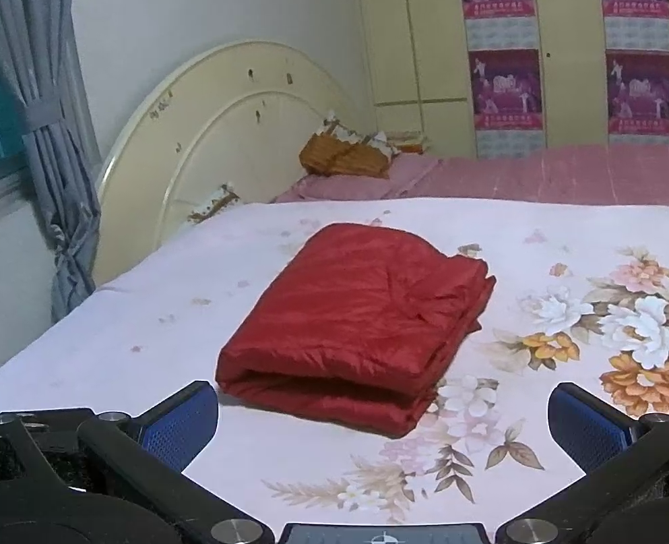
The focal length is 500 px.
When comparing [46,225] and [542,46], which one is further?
[542,46]

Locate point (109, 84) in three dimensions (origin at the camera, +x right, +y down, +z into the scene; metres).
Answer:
(-0.656, -0.529, 1.277)

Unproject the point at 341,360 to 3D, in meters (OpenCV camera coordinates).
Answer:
(0.005, 0.078, 0.441)

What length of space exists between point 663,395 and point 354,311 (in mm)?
322

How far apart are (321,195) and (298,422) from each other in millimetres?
1554

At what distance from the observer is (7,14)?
868mm

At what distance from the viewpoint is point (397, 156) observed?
2.314 metres

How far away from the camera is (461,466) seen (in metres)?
0.389

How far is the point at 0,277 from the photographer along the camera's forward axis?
1.054 meters

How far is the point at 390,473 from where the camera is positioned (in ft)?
1.316

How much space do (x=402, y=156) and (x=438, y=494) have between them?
209.3cm

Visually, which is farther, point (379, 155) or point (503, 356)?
point (379, 155)

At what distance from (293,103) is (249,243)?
4.099ft

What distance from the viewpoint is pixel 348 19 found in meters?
2.491

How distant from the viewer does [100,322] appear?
73.8 centimetres

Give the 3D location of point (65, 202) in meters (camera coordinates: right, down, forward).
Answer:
(-0.665, -0.166, 1.109)

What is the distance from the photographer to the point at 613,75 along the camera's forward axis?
2218mm

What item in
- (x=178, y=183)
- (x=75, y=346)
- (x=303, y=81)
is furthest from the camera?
(x=303, y=81)

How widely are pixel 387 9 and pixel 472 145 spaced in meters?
0.928

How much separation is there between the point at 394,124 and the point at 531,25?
98.2 centimetres

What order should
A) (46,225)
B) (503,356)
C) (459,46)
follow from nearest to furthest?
1. (503,356)
2. (46,225)
3. (459,46)

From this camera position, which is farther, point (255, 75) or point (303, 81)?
point (303, 81)

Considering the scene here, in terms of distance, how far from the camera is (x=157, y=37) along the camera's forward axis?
141.1 centimetres
